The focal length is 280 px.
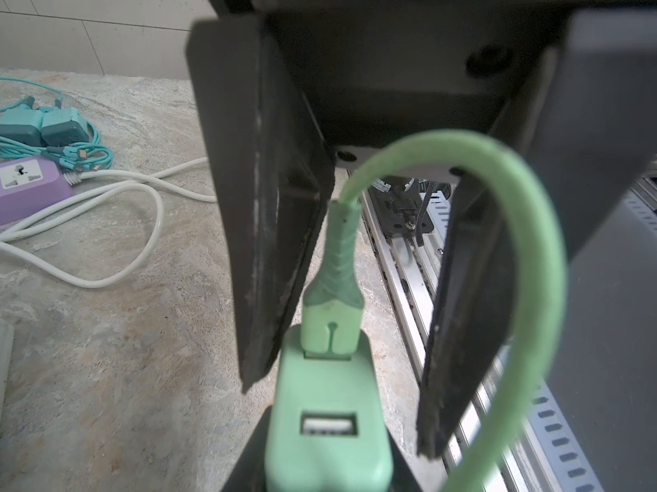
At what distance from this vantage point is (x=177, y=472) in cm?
19.6

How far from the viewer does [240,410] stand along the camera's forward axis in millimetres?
227

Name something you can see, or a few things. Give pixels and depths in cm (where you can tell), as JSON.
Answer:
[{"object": "green cable", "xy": [532, 263]}, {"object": "green USB plug", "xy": [332, 328], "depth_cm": 6.9}, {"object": "green charger", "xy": [328, 425], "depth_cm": 5.9}]

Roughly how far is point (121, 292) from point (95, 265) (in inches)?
1.72

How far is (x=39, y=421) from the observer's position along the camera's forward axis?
19.6cm

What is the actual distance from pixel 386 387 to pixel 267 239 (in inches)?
9.60

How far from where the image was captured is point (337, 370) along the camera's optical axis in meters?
0.069

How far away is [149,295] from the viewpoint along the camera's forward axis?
267 mm

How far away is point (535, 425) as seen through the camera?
0.859 feet

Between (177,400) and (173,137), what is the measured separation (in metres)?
0.340

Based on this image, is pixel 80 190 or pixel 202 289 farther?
pixel 80 190

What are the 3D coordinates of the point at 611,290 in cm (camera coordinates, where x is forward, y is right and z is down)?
(37.9, 37.3, 5.5)

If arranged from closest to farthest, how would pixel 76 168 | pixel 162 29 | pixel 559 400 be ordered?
pixel 559 400 → pixel 76 168 → pixel 162 29

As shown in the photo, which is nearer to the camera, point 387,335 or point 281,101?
point 281,101

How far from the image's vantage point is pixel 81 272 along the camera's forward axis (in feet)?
0.878

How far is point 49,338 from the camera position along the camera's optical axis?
0.754 feet

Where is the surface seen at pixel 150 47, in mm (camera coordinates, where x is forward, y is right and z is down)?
(505, -325, -337)

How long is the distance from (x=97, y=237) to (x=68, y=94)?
0.925 ft
